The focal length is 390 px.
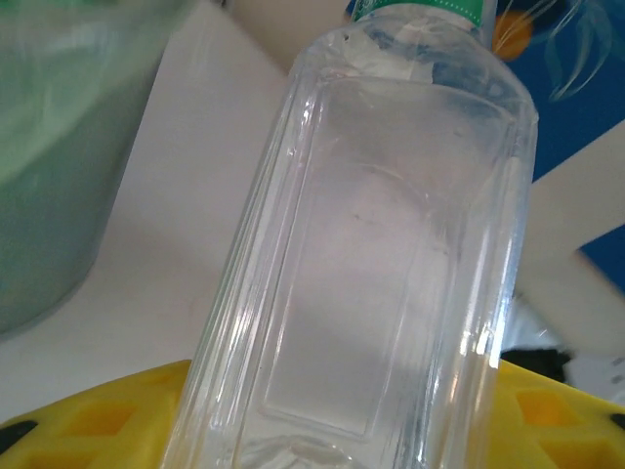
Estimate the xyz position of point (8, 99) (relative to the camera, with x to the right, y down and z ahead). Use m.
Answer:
(-0.082, -0.036, 0.102)

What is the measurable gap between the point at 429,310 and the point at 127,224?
380mm

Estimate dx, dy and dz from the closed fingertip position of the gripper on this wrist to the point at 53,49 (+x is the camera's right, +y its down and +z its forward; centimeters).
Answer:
(-7.5, -8.7, 1.4)

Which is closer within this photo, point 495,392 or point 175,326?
point 495,392

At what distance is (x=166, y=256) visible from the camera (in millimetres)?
387

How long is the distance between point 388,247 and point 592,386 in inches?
15.07

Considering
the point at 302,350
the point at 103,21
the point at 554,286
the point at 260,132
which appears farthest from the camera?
the point at 554,286

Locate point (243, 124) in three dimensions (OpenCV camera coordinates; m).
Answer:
(-0.100, -0.158, 0.553)

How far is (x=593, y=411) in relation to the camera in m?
0.064

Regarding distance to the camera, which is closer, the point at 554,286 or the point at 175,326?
the point at 175,326

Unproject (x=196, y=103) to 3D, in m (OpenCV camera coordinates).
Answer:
(-0.161, -0.181, 0.530)

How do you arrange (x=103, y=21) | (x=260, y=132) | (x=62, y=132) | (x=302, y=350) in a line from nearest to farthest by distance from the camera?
(x=302, y=350) → (x=103, y=21) → (x=62, y=132) → (x=260, y=132)

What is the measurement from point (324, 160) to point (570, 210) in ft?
2.110

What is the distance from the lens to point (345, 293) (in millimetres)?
67

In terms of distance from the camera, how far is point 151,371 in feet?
0.275

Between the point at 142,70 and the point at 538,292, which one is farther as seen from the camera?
the point at 538,292

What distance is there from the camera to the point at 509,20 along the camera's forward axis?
1.706ft

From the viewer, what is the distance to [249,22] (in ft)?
2.431

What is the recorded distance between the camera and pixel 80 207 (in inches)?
8.49

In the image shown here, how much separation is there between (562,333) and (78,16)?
800 mm

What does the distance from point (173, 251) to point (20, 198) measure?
0.769ft

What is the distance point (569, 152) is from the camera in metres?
0.548

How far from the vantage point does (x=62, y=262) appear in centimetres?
25.2

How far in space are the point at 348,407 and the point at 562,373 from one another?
38.6 cm

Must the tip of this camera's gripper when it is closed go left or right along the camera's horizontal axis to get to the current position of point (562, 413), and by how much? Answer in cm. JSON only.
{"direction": "right", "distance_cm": 4.2}

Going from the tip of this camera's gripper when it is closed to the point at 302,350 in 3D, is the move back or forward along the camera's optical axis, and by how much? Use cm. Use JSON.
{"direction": "back", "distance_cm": 3.0}

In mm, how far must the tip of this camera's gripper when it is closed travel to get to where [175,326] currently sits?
297
